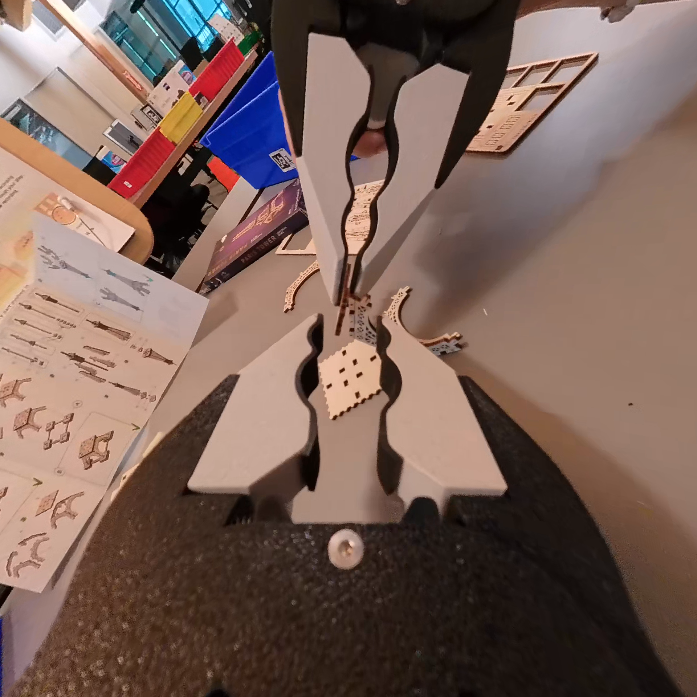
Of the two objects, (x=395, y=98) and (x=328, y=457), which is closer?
(x=395, y=98)

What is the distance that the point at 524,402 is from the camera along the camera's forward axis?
0.130m

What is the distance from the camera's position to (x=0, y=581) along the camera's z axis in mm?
266

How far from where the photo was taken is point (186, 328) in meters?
0.342

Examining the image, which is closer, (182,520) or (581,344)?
(182,520)

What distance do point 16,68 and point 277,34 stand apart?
8015mm

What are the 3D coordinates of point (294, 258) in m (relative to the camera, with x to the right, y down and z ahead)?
(-0.059, -0.098, 0.319)

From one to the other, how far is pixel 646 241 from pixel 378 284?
0.144 metres

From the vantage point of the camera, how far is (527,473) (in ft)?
0.218

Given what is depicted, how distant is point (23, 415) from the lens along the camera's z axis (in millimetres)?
298

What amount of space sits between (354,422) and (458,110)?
0.157 metres

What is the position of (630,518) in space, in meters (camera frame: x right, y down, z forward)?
(0.093, 0.056, 0.097)

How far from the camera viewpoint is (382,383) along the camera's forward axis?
11.4 cm

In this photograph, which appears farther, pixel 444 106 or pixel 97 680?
pixel 444 106

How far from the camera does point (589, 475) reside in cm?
10.7

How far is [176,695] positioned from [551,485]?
0.239 feet

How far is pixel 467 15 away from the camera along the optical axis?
105 mm

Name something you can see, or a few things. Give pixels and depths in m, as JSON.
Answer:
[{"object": "dark kit box", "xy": [256, 241], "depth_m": 0.354}, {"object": "instruction sheet", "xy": [86, 377], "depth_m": 0.318}]
